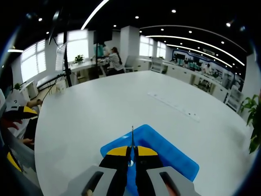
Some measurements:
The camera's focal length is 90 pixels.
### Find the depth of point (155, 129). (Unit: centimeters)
24.9 cm

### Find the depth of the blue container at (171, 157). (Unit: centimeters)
14.8 cm

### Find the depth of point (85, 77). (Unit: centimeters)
294.0 cm

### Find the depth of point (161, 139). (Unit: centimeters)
16.5 cm

